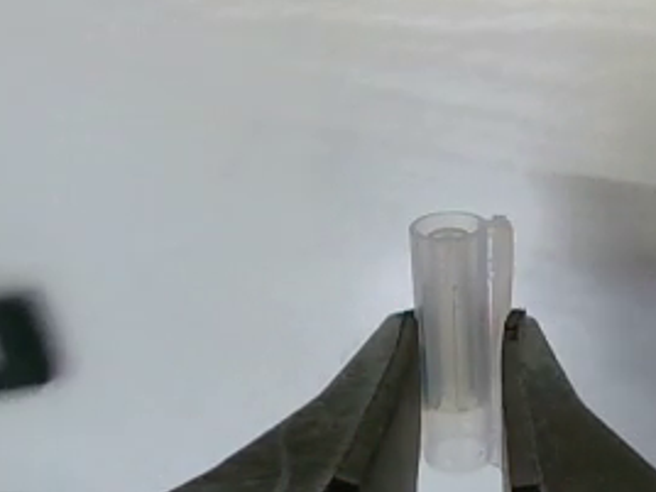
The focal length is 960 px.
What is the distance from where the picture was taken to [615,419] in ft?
0.599

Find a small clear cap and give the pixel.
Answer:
(458, 336)

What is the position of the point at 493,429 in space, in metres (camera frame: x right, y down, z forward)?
(0.027, 0.030, 0.155)

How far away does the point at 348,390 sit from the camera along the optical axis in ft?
0.367

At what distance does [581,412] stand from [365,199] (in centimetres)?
9.7

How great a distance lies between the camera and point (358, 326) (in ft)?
0.661

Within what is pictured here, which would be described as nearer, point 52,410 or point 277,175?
point 277,175

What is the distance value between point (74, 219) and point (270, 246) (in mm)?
48

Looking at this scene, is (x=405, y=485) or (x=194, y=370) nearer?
(x=405, y=485)

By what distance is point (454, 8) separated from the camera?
17.2 cm

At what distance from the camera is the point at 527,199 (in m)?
0.177

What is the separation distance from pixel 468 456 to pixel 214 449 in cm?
8.6

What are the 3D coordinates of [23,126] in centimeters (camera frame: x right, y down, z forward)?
(-6.5, -2.6, 22.3)

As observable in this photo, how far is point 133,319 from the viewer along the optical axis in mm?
226

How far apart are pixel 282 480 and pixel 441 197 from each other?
0.106 metres

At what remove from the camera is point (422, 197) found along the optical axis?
0.186m

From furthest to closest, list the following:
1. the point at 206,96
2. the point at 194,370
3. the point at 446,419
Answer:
the point at 194,370 → the point at 206,96 → the point at 446,419

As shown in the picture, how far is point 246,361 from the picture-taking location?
0.710 feet
